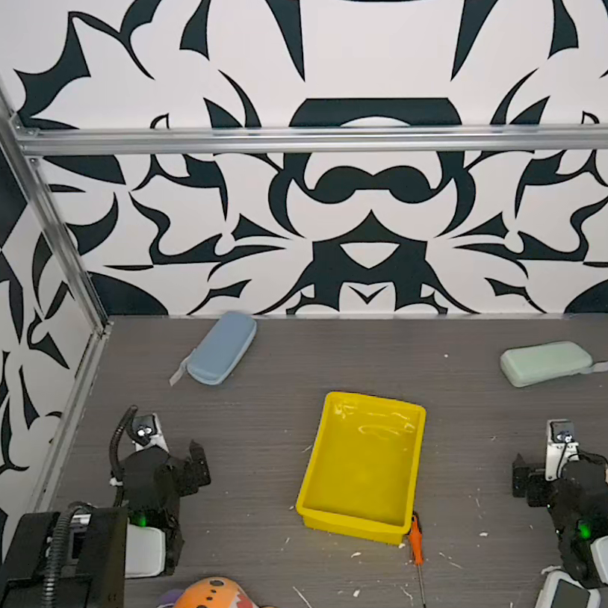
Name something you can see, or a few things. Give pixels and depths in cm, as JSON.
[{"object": "yellow plastic bin", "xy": [361, 482], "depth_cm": 97.9}, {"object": "blue zipper case", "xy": [215, 356], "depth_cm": 113.9}]
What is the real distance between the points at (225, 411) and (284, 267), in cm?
32.4
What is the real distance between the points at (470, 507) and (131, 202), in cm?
83.2
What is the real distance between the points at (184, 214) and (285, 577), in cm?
68.9
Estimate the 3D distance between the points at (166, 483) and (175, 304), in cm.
60.2
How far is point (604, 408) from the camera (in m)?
1.118
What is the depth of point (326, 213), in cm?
108.5
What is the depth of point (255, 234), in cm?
112.6
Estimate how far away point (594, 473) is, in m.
0.750
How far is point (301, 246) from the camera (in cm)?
114.6
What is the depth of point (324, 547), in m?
0.911
